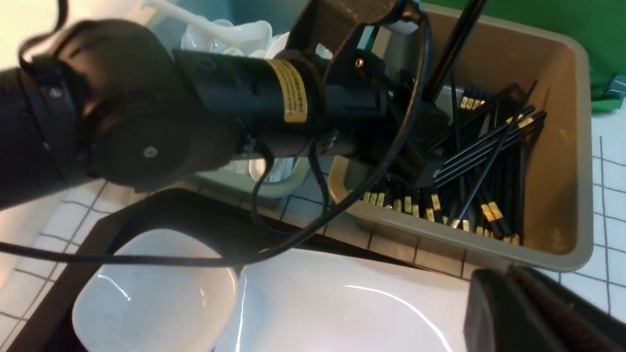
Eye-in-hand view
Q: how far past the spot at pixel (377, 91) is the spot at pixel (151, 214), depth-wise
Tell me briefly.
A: About 7.1 inches.
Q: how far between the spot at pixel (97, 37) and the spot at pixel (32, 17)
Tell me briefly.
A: About 17.3 inches.
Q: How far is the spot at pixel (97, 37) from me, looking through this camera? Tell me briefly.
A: It's 8.9 inches away.
